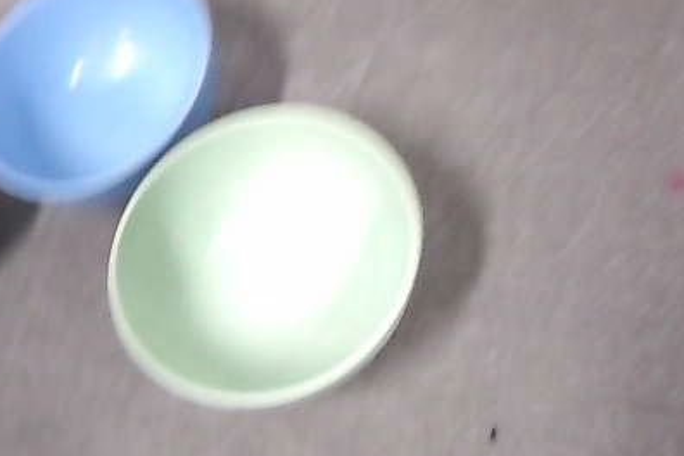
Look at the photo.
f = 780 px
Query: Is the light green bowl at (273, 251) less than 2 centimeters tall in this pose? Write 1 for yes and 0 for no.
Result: 0
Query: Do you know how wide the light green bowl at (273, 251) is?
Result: 13.9 centimeters
